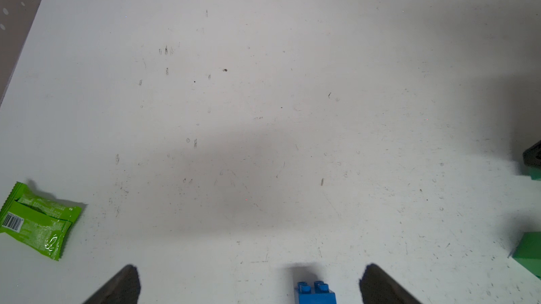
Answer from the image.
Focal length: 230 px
Q: Is the fingertip distance to the green packet at (x=32, y=219) shorter than 70cm? True or false?
A: true
Q: how far forward along the gripper's pointing direction is the white barcode label at (x=12, y=221) relative to the finger tips
Give it in centimeters.
A: 12.3
Q: You're trying to reach the white barcode label at (x=12, y=221). Move left or right?
A: left
